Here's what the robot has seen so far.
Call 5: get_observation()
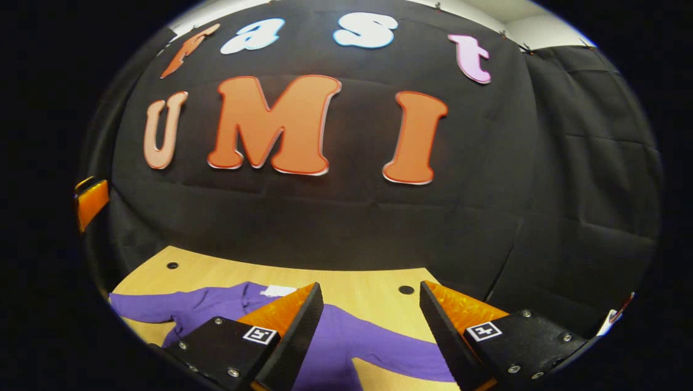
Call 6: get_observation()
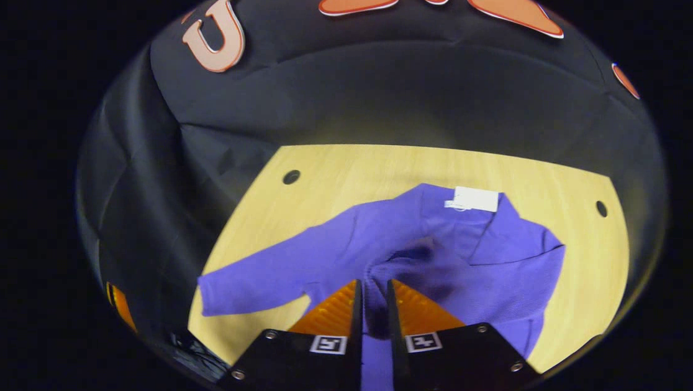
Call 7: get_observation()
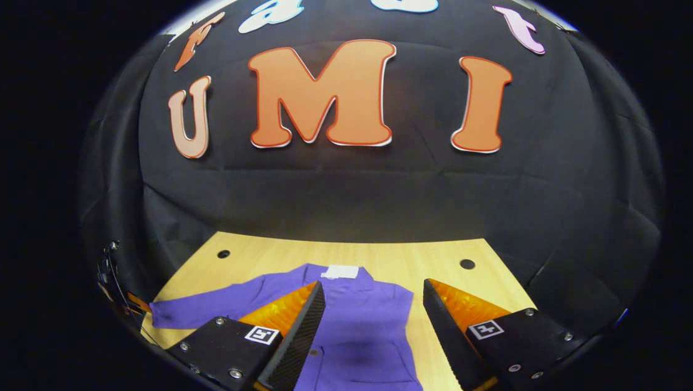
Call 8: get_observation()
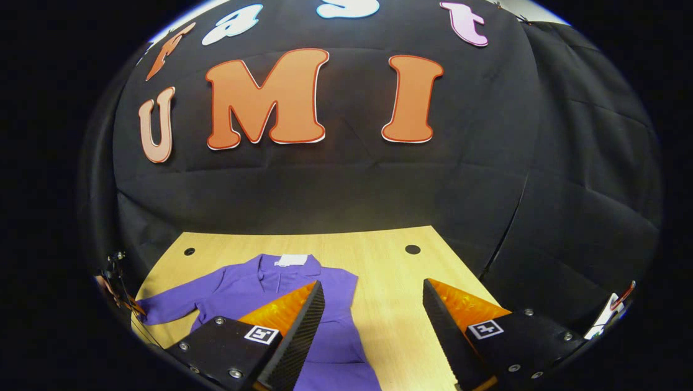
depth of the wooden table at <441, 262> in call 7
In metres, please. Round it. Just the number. 0.54
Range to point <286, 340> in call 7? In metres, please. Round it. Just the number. 0.07
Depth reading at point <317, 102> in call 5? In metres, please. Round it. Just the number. 0.44
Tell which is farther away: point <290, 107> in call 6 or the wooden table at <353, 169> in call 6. wooden table at <353, 169> in call 6
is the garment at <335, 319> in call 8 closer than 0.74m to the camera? yes
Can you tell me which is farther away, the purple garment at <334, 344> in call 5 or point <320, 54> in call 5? point <320, 54> in call 5
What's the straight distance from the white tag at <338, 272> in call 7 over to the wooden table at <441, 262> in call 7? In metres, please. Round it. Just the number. 0.31
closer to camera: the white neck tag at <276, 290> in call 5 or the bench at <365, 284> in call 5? white neck tag
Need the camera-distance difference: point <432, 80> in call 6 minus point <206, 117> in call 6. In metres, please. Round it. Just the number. -0.22
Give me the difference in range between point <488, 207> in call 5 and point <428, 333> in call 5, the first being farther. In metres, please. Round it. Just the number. 0.24
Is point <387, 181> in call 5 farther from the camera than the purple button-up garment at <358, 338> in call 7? yes
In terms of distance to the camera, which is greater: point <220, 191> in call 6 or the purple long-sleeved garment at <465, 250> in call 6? point <220, 191> in call 6
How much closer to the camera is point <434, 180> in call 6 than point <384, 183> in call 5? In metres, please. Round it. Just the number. 0.15
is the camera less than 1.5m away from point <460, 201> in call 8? yes
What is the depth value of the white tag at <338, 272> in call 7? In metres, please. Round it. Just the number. 0.51
